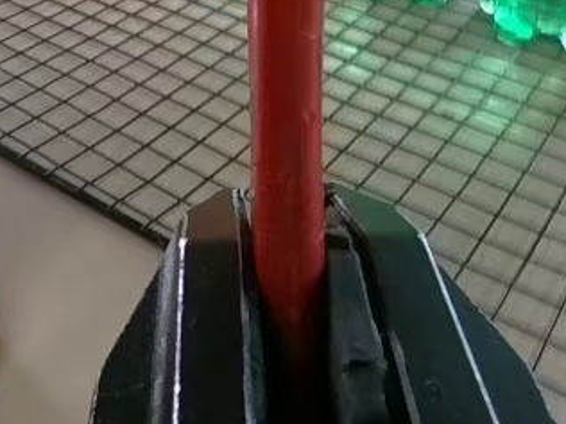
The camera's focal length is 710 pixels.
point (257, 77) further than 50 mm from cam
True or false? True
What is the depth value of point (385, 265), in millimetres? Digits only. 72
what is distance of point (335, 22) to the camera
In millimetres, please. Digits only. 298
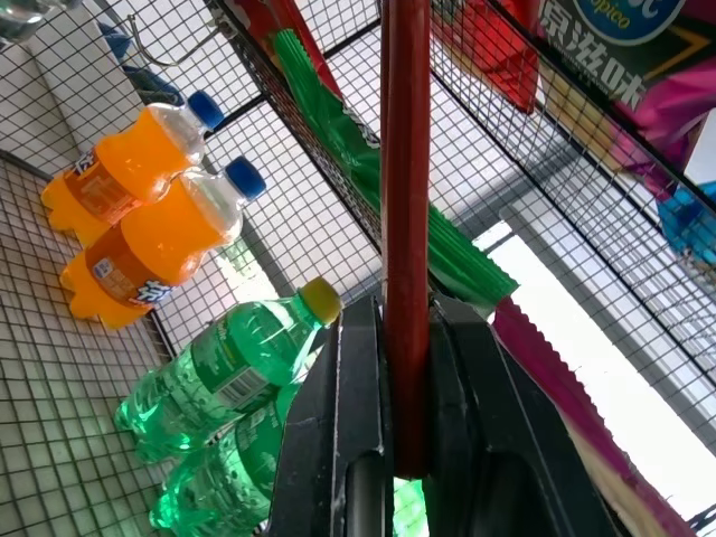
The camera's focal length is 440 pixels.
point (76, 382) further than 440 mm from cam
True or false? False
What is the depth value of point (248, 107), in millimetres? Digits only. 456
what is distance of point (143, 257) to the camera
In millimetres, please. Digits only. 302
